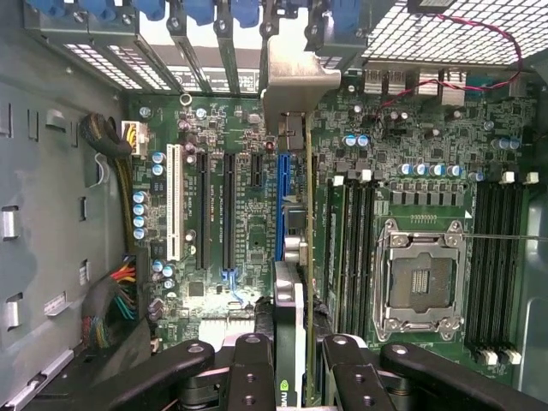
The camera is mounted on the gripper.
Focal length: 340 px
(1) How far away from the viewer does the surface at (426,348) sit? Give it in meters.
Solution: 0.285 m.
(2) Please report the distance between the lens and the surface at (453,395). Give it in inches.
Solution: 3.2 in.
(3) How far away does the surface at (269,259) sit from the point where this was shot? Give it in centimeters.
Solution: 26.8 cm.
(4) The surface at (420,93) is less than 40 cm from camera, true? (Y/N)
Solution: Y.
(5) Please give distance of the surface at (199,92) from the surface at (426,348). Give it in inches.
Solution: 11.0 in.
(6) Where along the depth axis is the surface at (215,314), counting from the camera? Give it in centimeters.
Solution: 26.9 cm.
